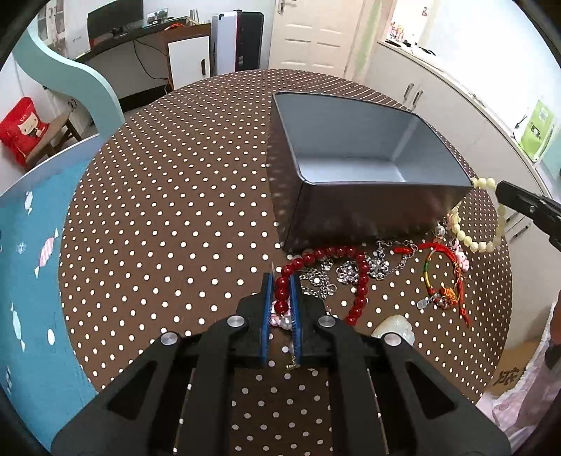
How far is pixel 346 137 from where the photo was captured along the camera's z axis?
17.8 cm

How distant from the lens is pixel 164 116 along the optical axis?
0.714 feet

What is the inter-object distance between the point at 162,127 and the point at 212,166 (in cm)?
10.4

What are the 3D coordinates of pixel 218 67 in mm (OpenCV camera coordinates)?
(-454, -1152, 1207)

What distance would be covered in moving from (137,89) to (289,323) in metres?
2.291

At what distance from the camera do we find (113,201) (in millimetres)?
146

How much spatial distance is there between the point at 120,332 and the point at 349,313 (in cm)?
15.0

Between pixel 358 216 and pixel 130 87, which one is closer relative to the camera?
pixel 358 216

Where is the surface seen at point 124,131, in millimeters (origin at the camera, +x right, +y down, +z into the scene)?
(-199, -121, 200)

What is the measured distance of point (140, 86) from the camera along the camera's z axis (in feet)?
4.498

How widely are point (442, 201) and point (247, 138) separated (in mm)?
185

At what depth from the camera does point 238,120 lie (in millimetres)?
220

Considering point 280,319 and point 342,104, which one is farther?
point 342,104

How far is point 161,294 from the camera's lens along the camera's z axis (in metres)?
0.116

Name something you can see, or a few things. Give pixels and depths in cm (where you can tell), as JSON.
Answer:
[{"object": "open grey metal box", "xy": [350, 207], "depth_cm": 11.0}, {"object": "red bead bracelet", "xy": [361, 280]}, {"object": "round worktop", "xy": [175, 196], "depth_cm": 15.6}, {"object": "red cord bracelet", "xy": [445, 276]}, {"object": "pale carved pendant", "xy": [398, 322], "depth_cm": 11.6}]

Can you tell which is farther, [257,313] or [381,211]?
[381,211]

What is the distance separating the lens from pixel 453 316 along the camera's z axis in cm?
12.5

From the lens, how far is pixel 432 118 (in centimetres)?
71.3
